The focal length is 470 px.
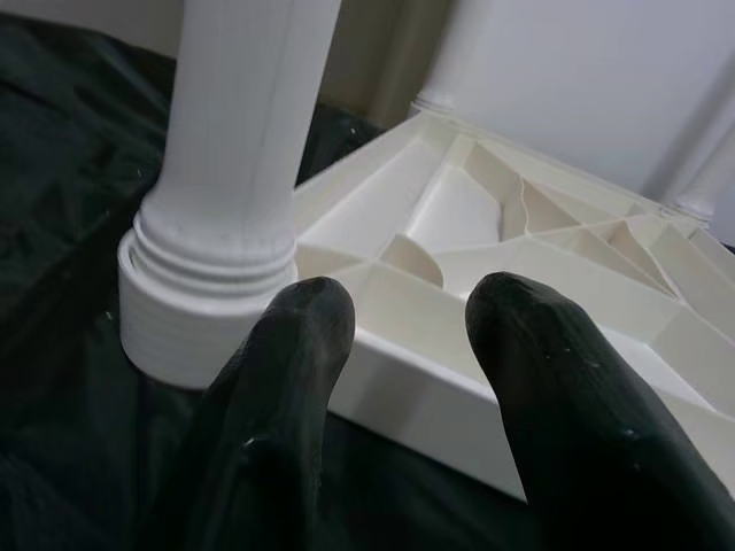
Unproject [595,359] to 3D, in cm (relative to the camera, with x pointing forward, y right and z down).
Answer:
(6.4, 3.0, 1.1)

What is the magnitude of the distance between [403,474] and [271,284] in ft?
0.236

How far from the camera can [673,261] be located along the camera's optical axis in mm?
379

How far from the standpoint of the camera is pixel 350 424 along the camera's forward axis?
0.156m

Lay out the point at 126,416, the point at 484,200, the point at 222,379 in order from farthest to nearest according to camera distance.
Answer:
the point at 484,200
the point at 126,416
the point at 222,379

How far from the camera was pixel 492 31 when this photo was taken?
0.499m

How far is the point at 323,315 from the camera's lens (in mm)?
82

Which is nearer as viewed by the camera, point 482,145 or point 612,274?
point 612,274

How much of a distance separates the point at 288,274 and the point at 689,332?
0.714 feet

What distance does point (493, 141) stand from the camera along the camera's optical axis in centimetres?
47.8

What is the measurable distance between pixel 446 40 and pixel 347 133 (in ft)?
0.583

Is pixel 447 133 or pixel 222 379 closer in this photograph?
pixel 222 379

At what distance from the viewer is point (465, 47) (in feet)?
1.615

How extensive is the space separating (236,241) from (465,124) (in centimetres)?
41.2

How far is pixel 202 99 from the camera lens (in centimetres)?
11.9

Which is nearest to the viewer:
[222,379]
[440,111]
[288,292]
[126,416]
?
[222,379]

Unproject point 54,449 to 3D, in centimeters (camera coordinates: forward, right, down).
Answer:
(11.9, -8.1, 4.3)

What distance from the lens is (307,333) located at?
73 mm

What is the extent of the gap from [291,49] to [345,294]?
6.3cm

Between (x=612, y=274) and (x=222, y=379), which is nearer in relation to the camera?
(x=222, y=379)

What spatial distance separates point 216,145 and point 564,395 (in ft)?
0.336

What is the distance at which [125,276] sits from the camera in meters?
0.138

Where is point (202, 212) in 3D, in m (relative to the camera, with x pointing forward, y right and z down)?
(0.131, -0.048, -0.018)
